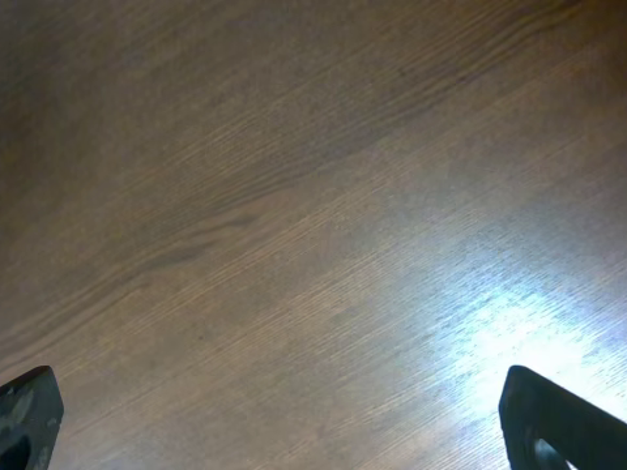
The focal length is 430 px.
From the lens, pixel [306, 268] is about 13.0 in away.
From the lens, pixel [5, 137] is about 11.9 in away.
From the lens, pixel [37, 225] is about 12.2 in away.
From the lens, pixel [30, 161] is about 12.0 in away.
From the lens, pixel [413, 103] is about 12.8 in away.
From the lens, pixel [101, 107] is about 12.0 in away.
